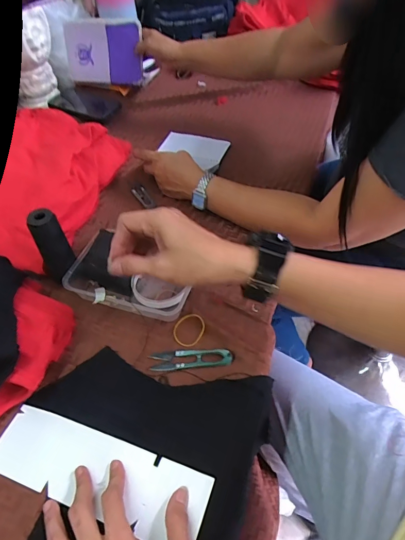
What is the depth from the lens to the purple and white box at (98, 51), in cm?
84.2
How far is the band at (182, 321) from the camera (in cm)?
48.3
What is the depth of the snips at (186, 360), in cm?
46.0
